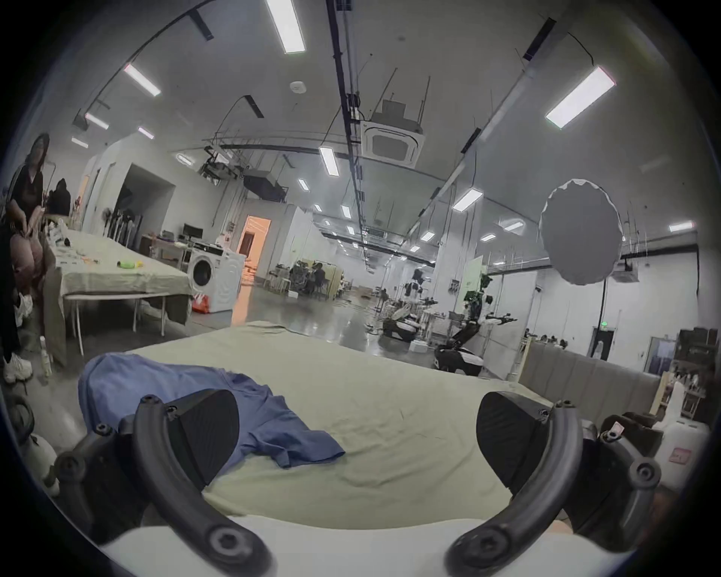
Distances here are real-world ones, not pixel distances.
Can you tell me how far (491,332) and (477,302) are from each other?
1.18 metres

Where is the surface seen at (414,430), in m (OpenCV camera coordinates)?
(0.167, 0.438, 0.558)

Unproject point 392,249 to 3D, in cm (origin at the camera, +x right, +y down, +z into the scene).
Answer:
(136.5, -171.9, 893.2)

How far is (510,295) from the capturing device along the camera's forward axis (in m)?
3.11

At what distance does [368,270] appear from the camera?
877.1 cm

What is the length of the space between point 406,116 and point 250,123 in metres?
5.28

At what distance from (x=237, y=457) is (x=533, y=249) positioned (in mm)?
11215

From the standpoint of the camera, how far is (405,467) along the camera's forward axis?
384 millimetres

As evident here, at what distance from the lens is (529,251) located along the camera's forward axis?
787.3 cm

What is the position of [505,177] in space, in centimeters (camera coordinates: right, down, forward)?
(448.2, -345.4, 501.8)

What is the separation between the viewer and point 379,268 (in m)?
8.81

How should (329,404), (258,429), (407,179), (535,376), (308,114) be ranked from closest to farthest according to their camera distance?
(258,429) < (329,404) < (535,376) < (308,114) < (407,179)

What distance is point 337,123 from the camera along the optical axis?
4911 millimetres

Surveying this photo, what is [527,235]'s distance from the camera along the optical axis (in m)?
7.22

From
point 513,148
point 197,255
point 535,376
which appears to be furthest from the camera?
point 513,148

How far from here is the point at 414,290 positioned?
4.56 m

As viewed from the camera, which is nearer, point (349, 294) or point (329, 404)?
point (329, 404)

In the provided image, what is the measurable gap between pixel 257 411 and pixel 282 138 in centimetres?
814.5

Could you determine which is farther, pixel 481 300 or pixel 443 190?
pixel 443 190

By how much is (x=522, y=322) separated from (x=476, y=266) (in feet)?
5.76

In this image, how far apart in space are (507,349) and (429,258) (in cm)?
630.8

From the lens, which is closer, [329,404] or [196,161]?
[329,404]

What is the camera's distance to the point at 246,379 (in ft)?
1.84
